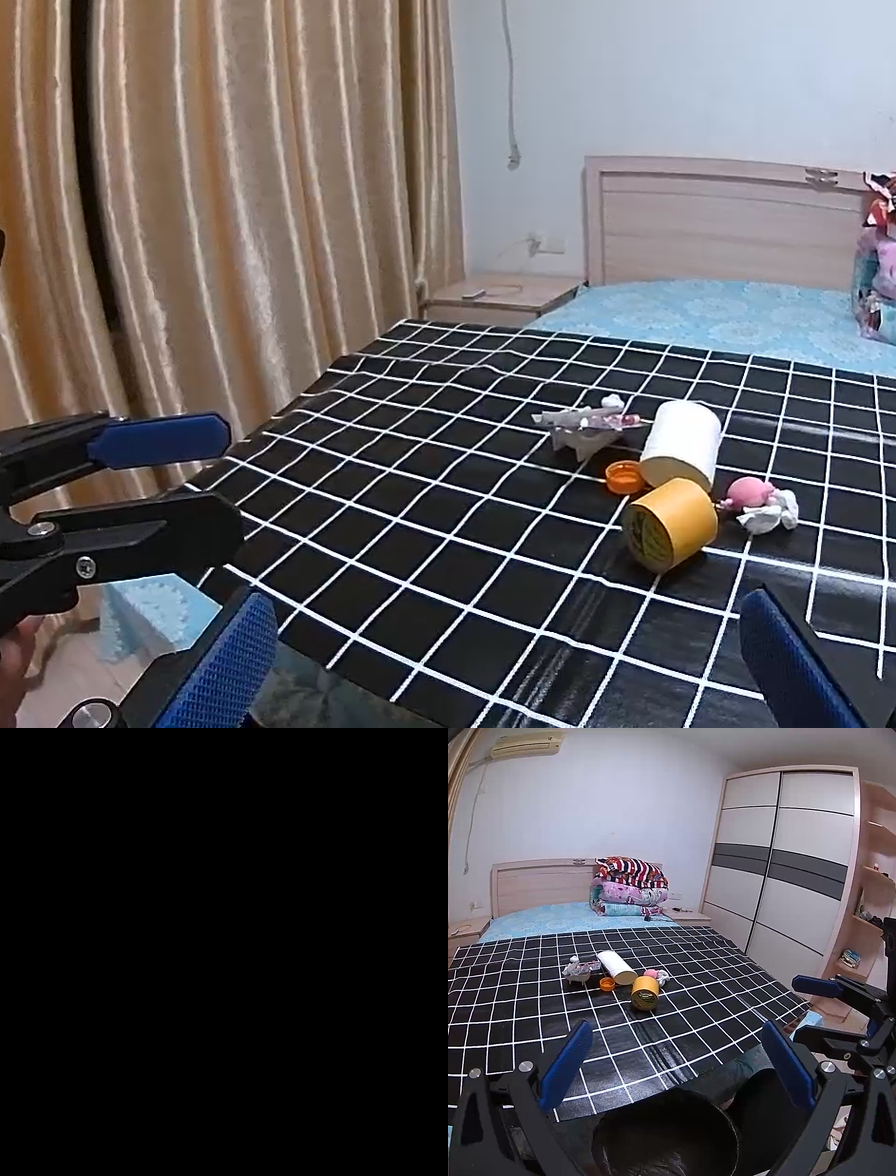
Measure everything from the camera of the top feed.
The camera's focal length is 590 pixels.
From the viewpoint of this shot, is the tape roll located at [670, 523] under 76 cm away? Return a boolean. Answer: True
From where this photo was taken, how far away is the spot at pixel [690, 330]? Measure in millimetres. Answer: Around 1535 mm.
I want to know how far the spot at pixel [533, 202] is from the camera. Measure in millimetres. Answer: Around 2363 mm.
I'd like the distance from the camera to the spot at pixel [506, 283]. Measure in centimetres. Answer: Around 236.8 cm.
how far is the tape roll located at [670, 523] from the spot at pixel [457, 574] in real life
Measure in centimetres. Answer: Around 13.8 cm.
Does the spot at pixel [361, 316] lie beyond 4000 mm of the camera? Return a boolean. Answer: False
